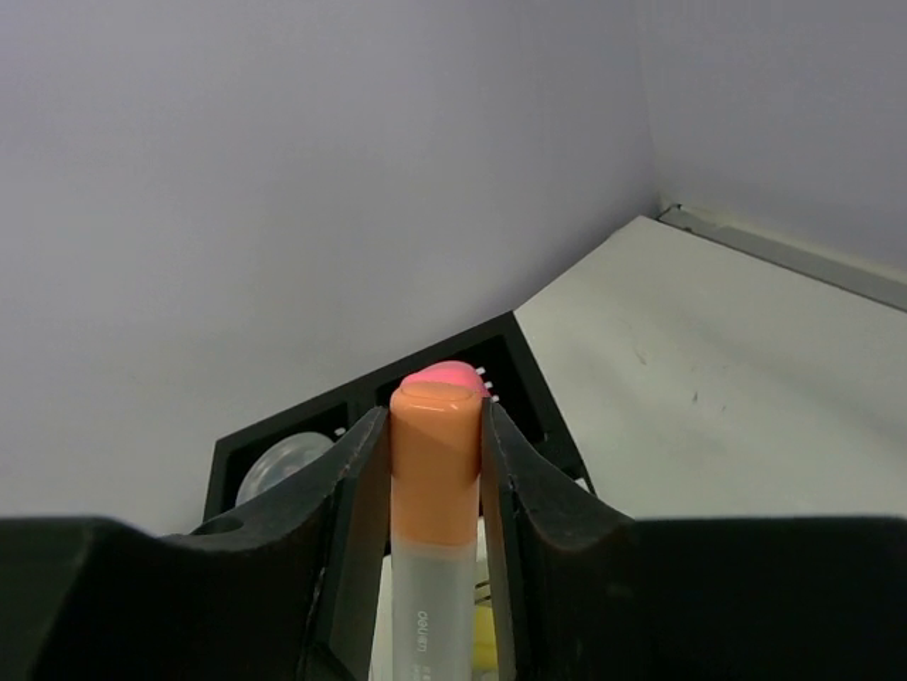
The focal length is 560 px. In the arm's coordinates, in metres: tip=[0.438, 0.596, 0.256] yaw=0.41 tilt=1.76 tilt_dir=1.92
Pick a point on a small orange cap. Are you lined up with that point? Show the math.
Small orange cap: at (435, 417)
Going straight down, the gripper lands at: (436, 417)
Offset right in the picture ≈ 0.004 m
Offset up in the picture ≈ -0.013 m
Picture right, in the arm's axes = (cos(yaw), sin(yaw)) = (cos(0.41), sin(0.41)) = (0.917, 0.399)
Picture up, in the arm's axes = (-sin(yaw), cos(yaw)) = (-0.399, 0.917)
Move = offset right × picture right + offset up × picture up = 0.004 × (0.917, 0.399) + (-0.013) × (-0.399, 0.917) = (0.009, -0.010) m
Goal = tip + move = (0.438, 0.596) + (0.009, -0.010) = (0.447, 0.586) m
Distance to move = √(0.009² + (-0.010)²) = 0.013 m
Lined up (within 0.02 m)? 0.013 < 0.02, so yes
